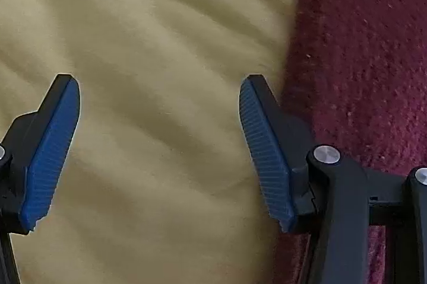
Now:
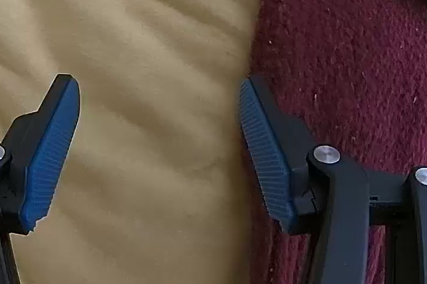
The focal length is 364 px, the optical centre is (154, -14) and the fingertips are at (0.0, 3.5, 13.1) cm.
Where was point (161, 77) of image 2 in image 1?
[190, 89]
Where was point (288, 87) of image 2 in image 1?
[324, 103]
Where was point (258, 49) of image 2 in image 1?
[295, 62]
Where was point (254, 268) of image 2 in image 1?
out of view
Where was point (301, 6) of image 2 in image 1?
[340, 17]
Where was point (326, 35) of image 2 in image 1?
[363, 48]
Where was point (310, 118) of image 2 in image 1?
[344, 136]
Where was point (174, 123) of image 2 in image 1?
[203, 139]
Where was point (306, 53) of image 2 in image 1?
[342, 67]
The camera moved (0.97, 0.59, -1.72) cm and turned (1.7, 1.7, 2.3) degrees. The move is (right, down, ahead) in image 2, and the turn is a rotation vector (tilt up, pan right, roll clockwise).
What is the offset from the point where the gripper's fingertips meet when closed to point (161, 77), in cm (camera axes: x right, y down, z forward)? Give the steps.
Same point in image 1: (190, 89)
Lens distortion: small
Corrected for the turn = (190, 89) rotated by (-1.7, -1.7, -2.3) degrees = (184, 99)
Shift in x = 184 - 161 = 23 px
Pixels from centre = 184 - 154 = 30 px
Depth = (focal length * move right - pixels from centre * move ahead) / shift = (364 * 0.97 - 30 * (-1.72)) / 23 = (353.08 - (-51.6)) / 23 = 404.68 / 23 = 17.6 cm
Right of the camera = (x - centre x) * depth / focal length = (161 - 154) * 17.6 / 364 = 0.3 cm
Down from the camera = (y - centre y) * depth / focal length = (77 - (-14)) * 17.6 / 364 = 4.4 cm
From the fingertips = (right, down, depth) - fingertips = (0.3, 4.4, 17.6) - (0.0, 3.5, 13.1) = (0.3, 0.9, 4.5) cm
Would the fingertips close on that exact spot? no
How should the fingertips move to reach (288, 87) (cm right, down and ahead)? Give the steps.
Same point in image 1: (324, 103)
Lens distortion: too large to triangulate
Depth by eye ~ 17.3 cm
Right of the camera ~ 6.8 cm
Down from the camera ~ 5.2 cm
From the fingertips = (right, down, depth) - fingertips = (6.8, 5.2, 17.3) - (0.0, 3.5, 13.1) = (6.8, 1.7, 4.2) cm
Would the fingertips close on that exact spot? no
